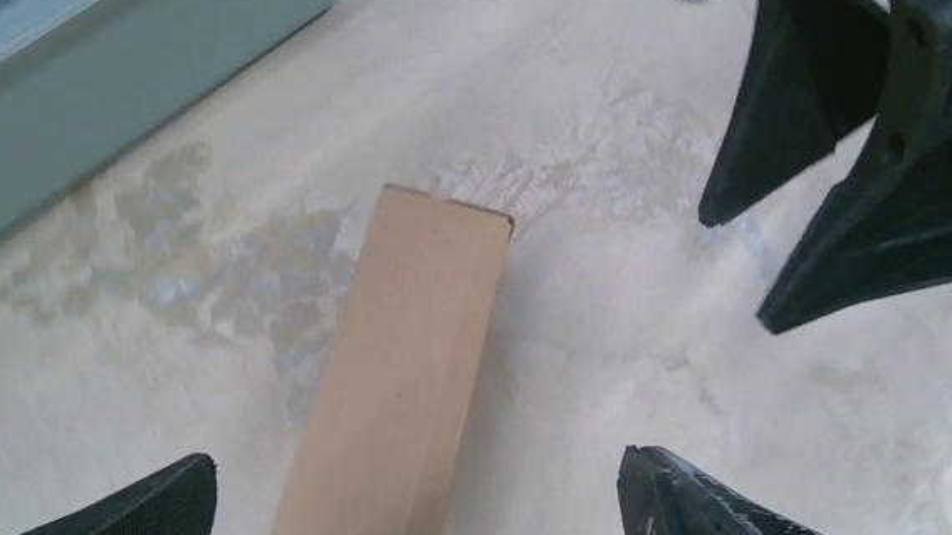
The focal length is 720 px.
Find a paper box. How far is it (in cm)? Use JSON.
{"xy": [390, 472], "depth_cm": 22.6}
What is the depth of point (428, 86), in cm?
40.8
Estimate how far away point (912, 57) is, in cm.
17.5
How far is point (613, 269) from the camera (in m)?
0.365
